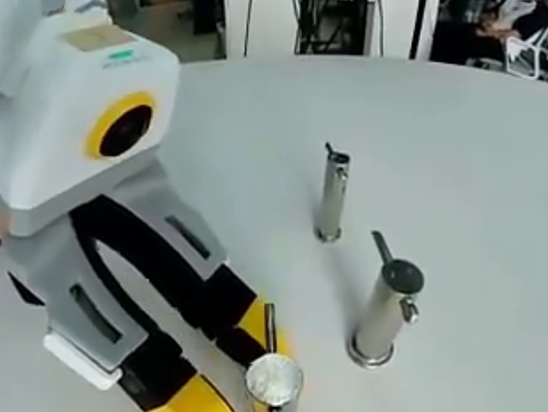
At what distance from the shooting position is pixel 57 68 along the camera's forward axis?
0.280 ft

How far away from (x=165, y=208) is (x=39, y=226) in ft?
0.199

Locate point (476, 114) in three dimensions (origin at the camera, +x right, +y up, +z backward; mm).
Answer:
(261, 126, -428)

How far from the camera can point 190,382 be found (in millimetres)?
125

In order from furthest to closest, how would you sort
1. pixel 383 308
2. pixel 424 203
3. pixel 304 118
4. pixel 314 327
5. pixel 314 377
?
1. pixel 304 118
2. pixel 424 203
3. pixel 314 327
4. pixel 314 377
5. pixel 383 308

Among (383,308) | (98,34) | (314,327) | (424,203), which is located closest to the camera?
(98,34)

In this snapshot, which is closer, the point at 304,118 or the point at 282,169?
the point at 282,169

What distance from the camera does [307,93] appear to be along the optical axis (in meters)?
0.435

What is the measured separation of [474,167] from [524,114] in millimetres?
237

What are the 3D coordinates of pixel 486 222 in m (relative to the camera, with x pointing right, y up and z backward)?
(0.173, -0.008, -0.271)

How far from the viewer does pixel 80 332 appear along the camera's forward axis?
111 mm

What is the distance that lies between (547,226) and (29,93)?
366 millimetres

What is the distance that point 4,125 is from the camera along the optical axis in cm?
9.1

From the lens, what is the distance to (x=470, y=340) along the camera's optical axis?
0.192 metres

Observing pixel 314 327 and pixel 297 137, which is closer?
pixel 314 327

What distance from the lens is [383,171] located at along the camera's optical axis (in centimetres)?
31.6

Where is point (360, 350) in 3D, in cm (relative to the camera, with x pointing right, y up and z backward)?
(4.6, -7.4, -18.1)

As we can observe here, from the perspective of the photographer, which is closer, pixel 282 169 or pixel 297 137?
pixel 282 169

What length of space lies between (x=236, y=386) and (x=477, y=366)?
138 mm

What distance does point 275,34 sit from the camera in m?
1.908

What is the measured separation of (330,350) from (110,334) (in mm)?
119

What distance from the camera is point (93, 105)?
0.095 m

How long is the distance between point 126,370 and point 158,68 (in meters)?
0.102
